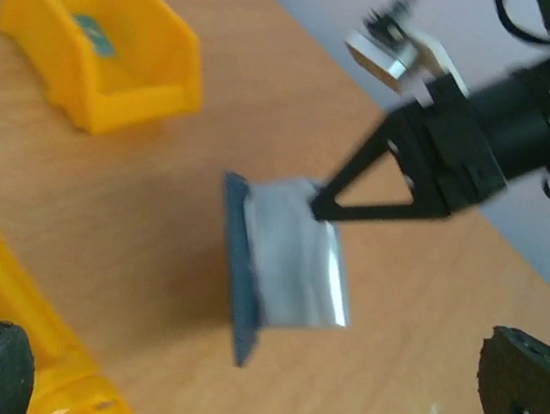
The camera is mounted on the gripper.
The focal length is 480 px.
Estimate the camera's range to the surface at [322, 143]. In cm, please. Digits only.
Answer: 58.8
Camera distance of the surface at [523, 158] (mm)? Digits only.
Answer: 248
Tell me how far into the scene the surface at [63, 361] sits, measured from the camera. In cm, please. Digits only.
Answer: 23.2
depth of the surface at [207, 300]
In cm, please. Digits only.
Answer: 36.2
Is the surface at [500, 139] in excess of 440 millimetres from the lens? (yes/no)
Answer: No.
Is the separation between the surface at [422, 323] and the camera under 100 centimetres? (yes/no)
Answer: Yes.
